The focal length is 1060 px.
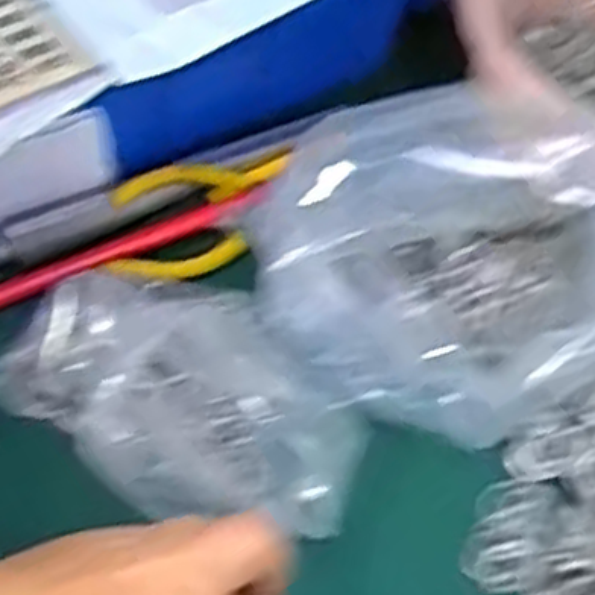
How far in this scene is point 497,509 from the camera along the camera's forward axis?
436 millimetres

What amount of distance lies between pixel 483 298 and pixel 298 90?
0.459ft

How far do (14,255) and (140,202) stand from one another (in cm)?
6.2

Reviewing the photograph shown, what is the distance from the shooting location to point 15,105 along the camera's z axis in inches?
16.23

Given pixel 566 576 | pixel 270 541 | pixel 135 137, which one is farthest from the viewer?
pixel 135 137

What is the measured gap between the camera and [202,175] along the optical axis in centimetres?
51.2

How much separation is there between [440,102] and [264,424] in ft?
0.482

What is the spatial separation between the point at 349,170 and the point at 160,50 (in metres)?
0.092

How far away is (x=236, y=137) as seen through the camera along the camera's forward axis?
523 mm

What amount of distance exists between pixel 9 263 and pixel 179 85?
111 millimetres

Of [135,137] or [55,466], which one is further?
[135,137]

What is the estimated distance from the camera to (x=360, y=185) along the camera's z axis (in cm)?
41.8

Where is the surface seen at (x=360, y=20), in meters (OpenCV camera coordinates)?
(0.029, -0.129, 0.501)

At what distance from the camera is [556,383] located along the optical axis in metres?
0.430

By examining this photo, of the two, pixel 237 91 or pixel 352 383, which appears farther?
pixel 237 91

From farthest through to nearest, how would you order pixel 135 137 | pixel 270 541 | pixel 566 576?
1. pixel 135 137
2. pixel 566 576
3. pixel 270 541

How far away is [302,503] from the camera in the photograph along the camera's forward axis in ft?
1.323

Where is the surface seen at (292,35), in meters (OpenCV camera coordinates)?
(-0.002, -0.114, 0.469)

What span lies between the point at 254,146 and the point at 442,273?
12.2cm

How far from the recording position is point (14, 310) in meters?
0.460

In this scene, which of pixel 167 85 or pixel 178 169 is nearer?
pixel 167 85

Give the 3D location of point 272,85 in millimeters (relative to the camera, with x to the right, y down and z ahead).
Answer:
(-12, -99, 500)

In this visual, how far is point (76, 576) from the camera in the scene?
0.330 metres
